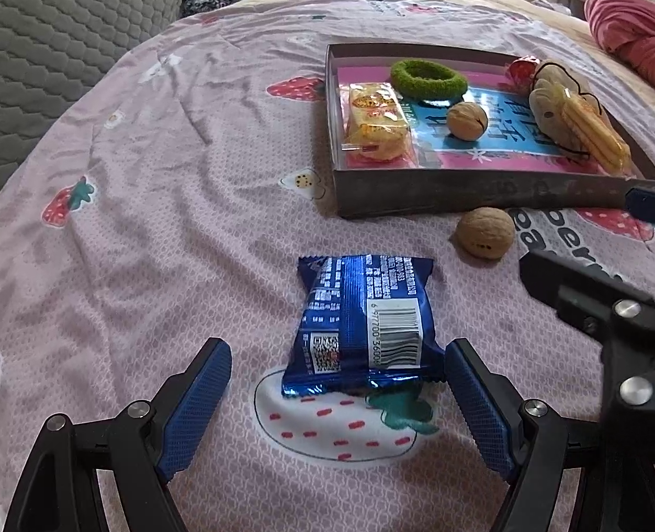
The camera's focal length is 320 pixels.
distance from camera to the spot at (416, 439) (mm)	111
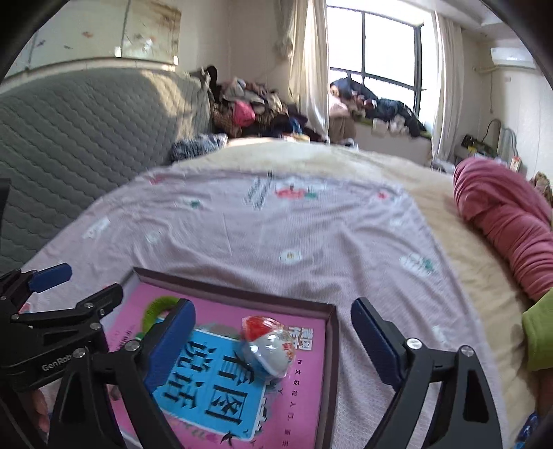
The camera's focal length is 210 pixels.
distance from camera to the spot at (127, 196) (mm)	531
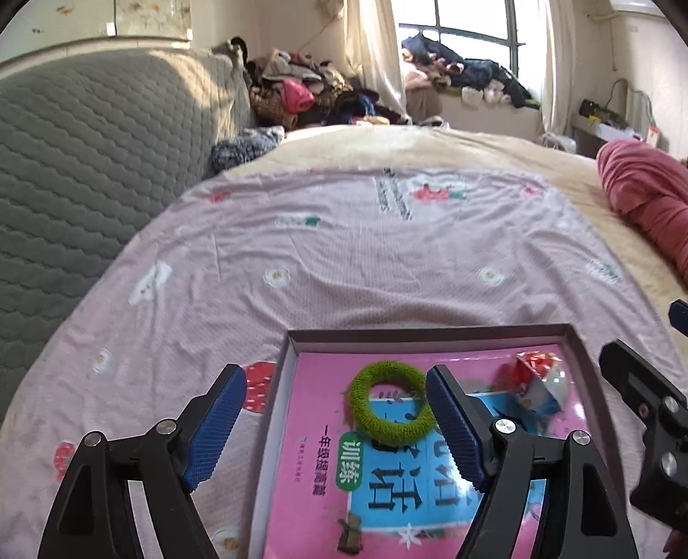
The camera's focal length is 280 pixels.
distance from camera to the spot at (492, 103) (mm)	1937
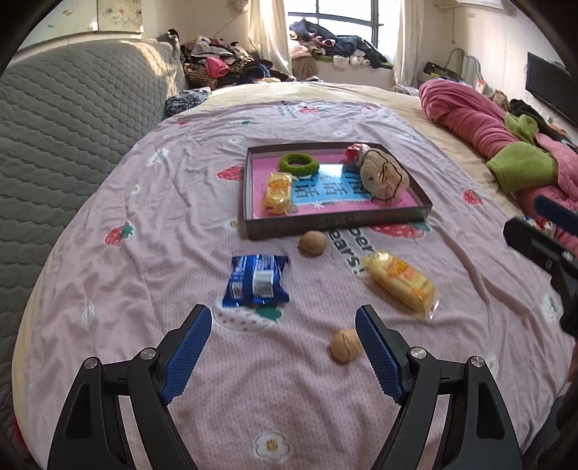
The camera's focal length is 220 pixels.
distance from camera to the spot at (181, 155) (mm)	486
